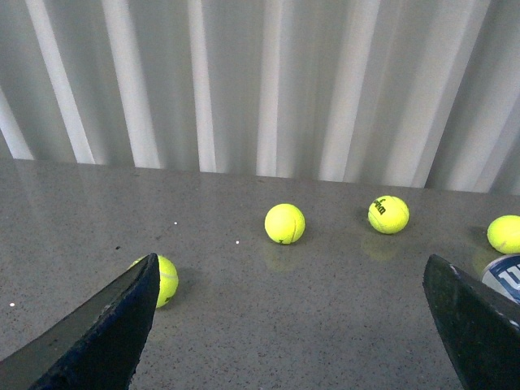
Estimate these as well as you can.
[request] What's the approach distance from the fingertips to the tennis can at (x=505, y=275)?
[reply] About 20.7 centimeters along the axis.
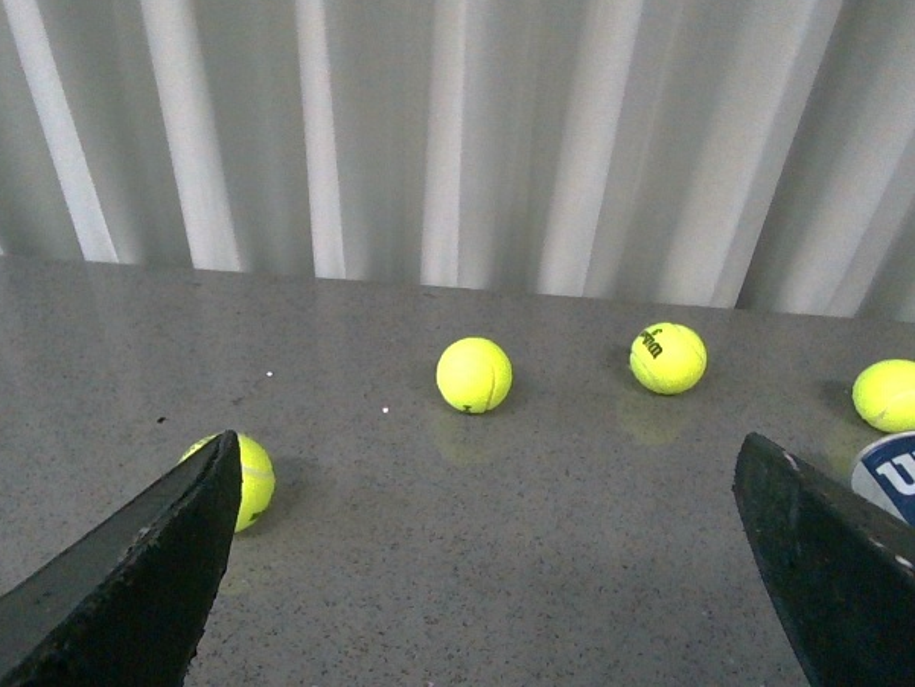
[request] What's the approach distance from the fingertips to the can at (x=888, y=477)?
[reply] About 21.0 centimeters along the axis.
